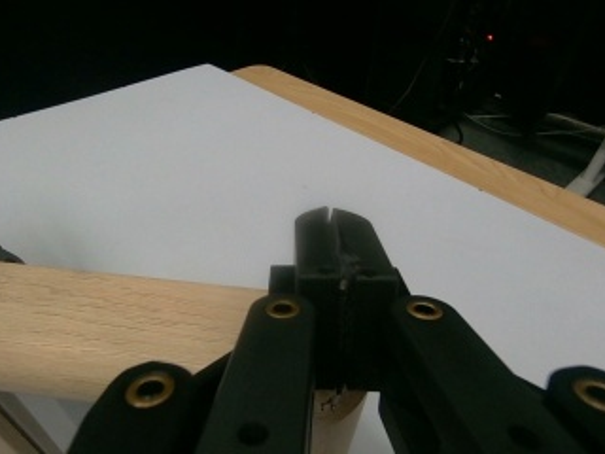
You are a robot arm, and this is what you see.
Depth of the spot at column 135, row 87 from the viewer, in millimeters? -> 493 millimeters
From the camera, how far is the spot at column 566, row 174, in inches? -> 61.0 inches
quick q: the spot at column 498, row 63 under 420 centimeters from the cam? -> yes
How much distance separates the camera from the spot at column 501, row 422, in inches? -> 2.0 inches
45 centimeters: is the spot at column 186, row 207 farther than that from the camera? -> no
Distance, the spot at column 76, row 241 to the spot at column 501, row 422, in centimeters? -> 30.2 centimeters
